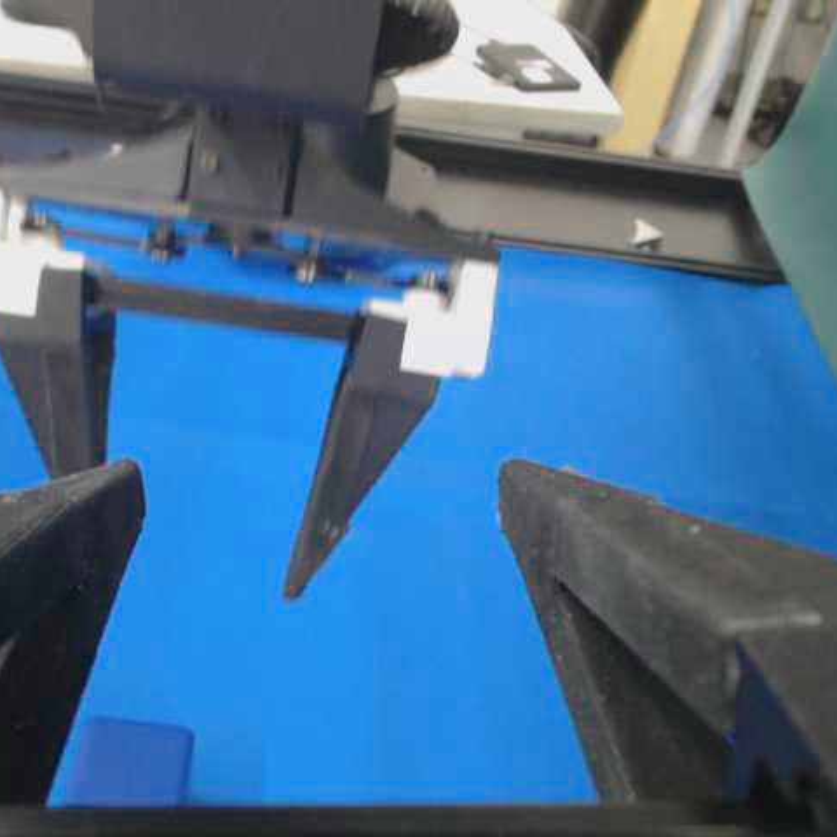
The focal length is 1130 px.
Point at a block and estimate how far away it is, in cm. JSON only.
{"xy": [129, 761], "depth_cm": 37.0}
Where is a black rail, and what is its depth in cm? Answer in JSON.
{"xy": [609, 220], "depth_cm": 87.1}
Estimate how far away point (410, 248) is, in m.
0.269
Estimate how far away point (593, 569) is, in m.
0.124
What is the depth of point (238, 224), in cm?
27.0
